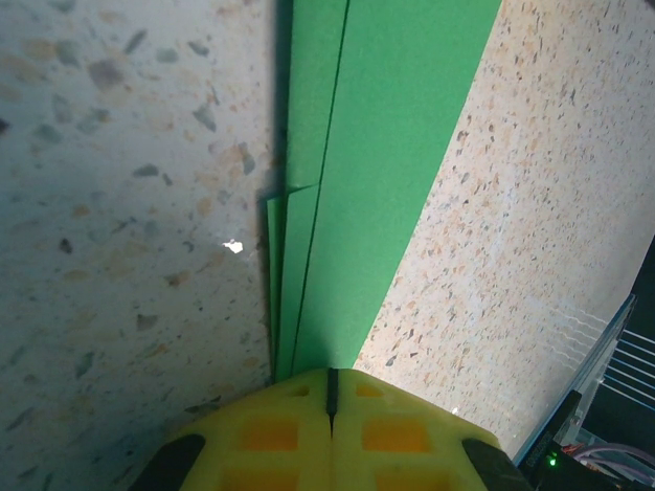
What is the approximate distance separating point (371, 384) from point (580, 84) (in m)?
0.131

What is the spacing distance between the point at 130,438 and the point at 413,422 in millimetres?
45

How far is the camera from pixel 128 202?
0.050 m

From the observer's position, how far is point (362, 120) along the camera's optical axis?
2.71 inches

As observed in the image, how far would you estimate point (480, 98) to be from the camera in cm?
9.9

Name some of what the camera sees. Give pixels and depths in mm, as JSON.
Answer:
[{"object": "paper plane", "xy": [379, 149], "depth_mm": 74}]

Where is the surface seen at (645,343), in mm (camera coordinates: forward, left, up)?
(579, -455, -141)

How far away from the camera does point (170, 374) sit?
6.4 cm

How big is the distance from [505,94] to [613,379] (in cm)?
70.1

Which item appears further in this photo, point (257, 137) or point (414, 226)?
point (414, 226)

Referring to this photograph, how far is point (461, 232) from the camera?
11.8 cm

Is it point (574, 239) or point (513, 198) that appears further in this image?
point (574, 239)

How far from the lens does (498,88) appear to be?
103mm

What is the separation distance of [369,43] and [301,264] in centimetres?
3.8

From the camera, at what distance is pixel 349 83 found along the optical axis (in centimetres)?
6.4

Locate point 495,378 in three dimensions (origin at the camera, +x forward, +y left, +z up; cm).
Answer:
(20.2, -8.3, -6.6)

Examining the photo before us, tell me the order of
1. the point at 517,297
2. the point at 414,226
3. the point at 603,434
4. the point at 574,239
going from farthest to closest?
the point at 603,434 → the point at 574,239 → the point at 517,297 → the point at 414,226

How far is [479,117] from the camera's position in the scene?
0.334ft
